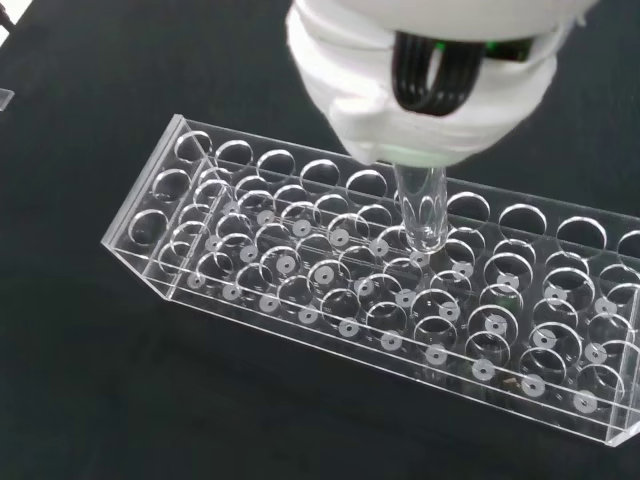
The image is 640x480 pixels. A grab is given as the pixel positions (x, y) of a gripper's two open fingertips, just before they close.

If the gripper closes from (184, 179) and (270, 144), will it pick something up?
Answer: No

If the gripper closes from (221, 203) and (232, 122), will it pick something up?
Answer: Yes

